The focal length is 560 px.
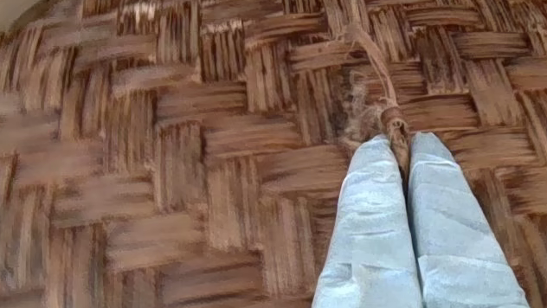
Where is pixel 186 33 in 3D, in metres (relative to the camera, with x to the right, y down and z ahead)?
(-0.028, -0.040, 0.191)

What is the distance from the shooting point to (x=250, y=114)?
0.176m

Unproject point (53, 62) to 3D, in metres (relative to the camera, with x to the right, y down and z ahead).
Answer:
(-0.068, -0.028, 0.187)

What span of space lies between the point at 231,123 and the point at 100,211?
4.5 cm

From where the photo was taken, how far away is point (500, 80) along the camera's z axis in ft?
0.583

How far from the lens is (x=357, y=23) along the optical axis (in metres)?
0.191

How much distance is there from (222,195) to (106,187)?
0.033 m

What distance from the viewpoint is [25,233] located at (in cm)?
16.2

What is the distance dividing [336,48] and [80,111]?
8.2 centimetres

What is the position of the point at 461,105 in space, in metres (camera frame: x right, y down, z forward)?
(0.060, -0.015, 0.173)

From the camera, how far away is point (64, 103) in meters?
0.180

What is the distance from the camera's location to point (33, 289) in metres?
0.155

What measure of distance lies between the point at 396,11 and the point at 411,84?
3.1cm

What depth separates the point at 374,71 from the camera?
180mm

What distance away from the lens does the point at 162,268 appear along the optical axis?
0.155 meters

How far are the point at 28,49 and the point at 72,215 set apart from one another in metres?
0.060

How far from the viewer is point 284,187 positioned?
6.44 inches

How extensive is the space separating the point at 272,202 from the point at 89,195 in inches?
2.02
